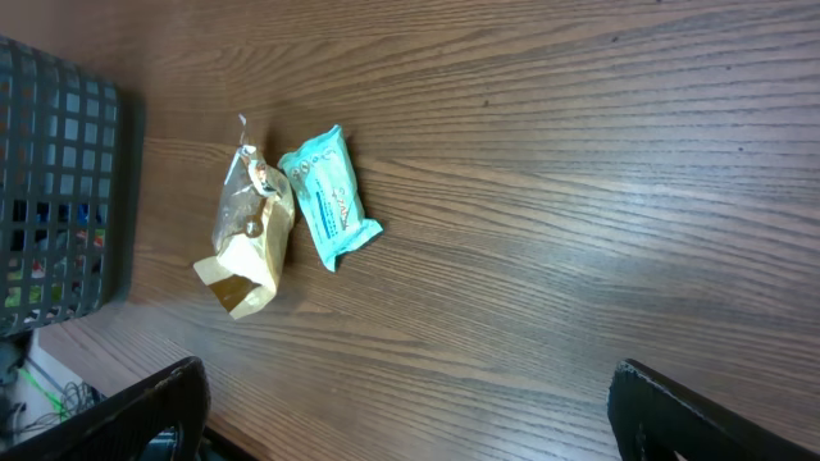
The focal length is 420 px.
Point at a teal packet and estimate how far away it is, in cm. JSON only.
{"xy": [317, 167], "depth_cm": 40.9}
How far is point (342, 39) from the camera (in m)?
0.440
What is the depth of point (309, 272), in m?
0.457
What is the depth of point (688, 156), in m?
0.284
